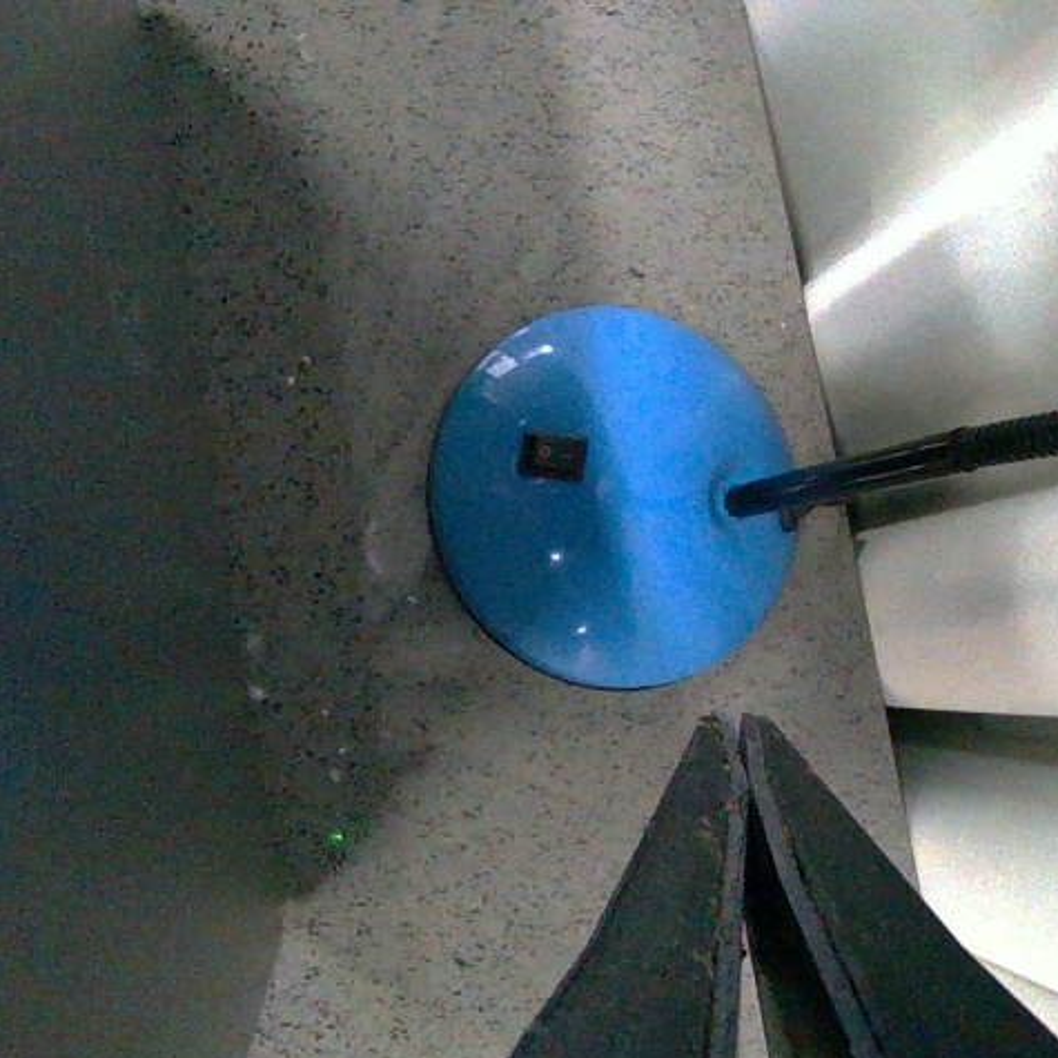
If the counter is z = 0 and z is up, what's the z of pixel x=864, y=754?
0 millimetres
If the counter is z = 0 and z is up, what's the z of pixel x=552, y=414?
22 millimetres
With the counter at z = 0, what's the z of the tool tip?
211 millimetres
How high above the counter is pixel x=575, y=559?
21 millimetres
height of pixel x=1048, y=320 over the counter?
108 millimetres
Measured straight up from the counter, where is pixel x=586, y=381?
21 millimetres
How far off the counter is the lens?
302 millimetres
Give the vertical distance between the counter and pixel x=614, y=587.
20 millimetres
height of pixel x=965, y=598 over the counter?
58 millimetres
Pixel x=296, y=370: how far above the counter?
0 millimetres
